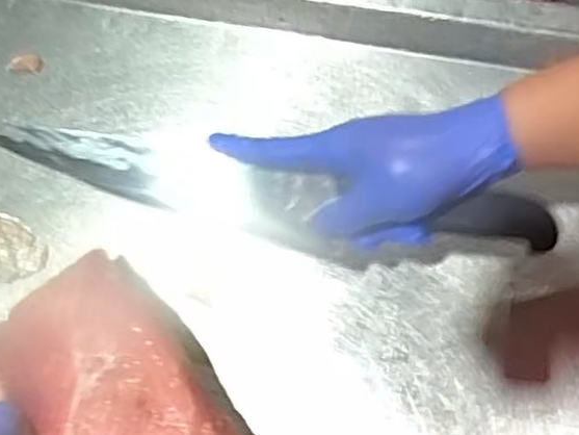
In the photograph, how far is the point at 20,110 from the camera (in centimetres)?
57.4

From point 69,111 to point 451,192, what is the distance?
0.316m

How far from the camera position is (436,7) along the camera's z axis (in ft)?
1.807

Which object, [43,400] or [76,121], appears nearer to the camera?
[43,400]

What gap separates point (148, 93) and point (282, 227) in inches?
7.56

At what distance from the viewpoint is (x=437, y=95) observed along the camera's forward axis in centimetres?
56.0

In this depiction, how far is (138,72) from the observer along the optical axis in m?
0.577

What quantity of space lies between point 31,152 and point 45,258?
0.360 ft

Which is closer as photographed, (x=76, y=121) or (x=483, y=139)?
(x=483, y=139)

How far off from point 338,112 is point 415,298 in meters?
0.155

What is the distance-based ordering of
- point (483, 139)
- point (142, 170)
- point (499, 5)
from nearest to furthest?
point (483, 139) → point (142, 170) → point (499, 5)

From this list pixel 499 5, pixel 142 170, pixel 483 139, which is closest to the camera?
pixel 483 139

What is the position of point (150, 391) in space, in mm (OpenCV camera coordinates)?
(-86, 108, 455)

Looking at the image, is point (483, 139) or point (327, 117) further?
point (327, 117)

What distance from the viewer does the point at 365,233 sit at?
43.6cm

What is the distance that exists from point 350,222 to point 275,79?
0.190 m

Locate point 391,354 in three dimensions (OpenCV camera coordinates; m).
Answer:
(0.072, 0.096, 0.511)

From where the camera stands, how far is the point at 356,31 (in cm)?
56.1

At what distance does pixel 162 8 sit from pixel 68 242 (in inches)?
7.82

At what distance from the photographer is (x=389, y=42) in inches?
22.07

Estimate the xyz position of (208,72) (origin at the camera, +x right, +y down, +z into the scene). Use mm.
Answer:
(-64, -115, 578)

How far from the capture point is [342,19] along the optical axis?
0.561 meters

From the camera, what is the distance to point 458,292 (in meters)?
0.521
